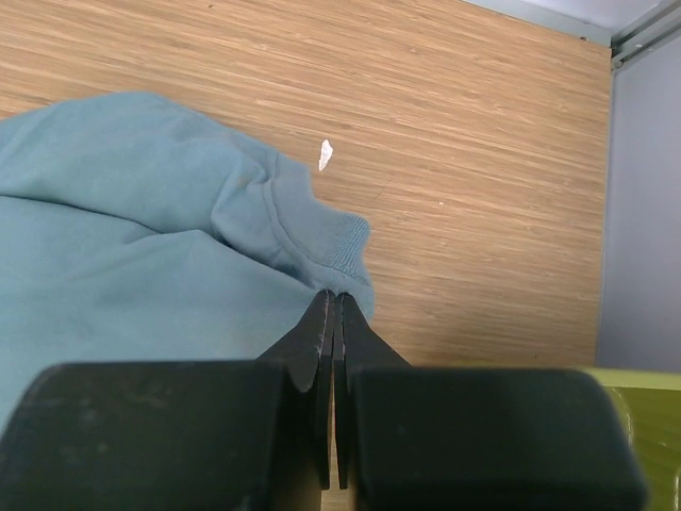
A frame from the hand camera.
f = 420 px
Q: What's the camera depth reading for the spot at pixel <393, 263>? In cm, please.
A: roughly 37.3 centimetres
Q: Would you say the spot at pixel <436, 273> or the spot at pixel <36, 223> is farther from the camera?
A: the spot at pixel <436, 273>
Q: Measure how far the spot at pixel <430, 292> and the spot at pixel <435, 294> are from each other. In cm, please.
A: roughly 0.6 centimetres
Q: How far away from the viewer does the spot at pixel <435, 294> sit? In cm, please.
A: roughly 38.0 centimetres
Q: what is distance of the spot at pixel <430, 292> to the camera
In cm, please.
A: roughly 37.9 centimetres
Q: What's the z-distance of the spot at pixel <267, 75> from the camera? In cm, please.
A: roughly 36.3 centimetres
